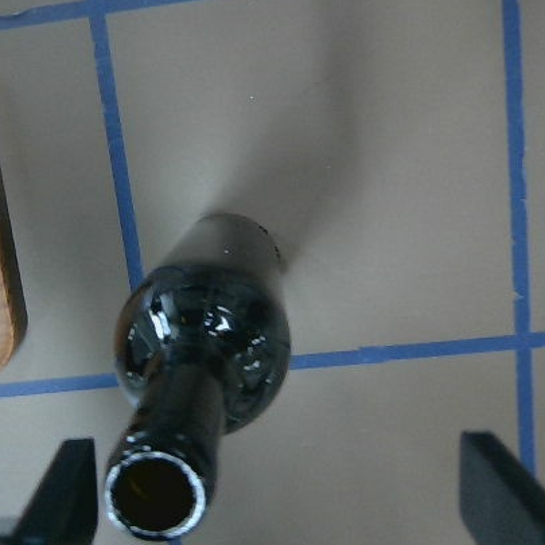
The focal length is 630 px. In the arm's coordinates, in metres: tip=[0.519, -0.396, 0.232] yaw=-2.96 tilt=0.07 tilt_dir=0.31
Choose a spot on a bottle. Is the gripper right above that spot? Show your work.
Bottle: pixel (202, 349)
Where the gripper would land: (274, 341)
Gap right in the image ≈ -0.026 m
Gap up in the image ≈ 0.004 m
Image right, in the arm's axes = (cos(yaw), sin(yaw)) = (cos(-2.96), sin(-2.96)) = (-0.984, -0.181)
Image up, in the arm's axes = (-sin(yaw), cos(yaw)) = (0.181, -0.984)
Move = gap right · image right + gap up · image up = -0.026 · (-0.984, -0.181) + 0.004 · (0.181, -0.984) = (0.026, 0.001) m
Target = tip + move = (0.519, -0.396) + (0.026, 0.001) = (0.545, -0.395) m
Length of the move = √(0.026² + 0.001²) = 0.026 m
Lined up (within 0.02 m)? 0.026 ≥ 0.02, so no
